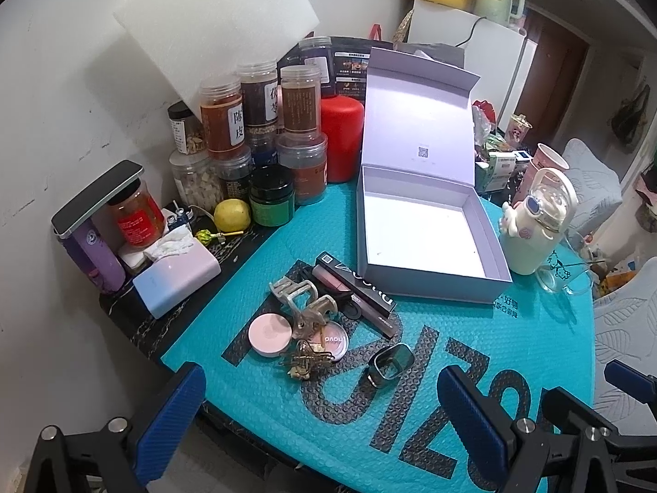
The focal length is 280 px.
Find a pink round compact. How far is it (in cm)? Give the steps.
Pixel: (270, 333)
Endpoints: (254, 350), (285, 319)
Size in pixels = √((285 − 254)² + (350 − 319)²) = 44 px
Real size ≈ 5.1 cm
Distance = focal length × real size / size in pixels = 280 × 5.1 / 44 = 32.5 cm
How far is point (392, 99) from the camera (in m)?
0.43
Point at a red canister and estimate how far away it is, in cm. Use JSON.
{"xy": [343, 114], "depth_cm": 40.5}
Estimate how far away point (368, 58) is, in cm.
41.8
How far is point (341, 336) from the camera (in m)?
0.33
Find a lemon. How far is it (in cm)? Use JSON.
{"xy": [231, 213], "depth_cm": 39.6}
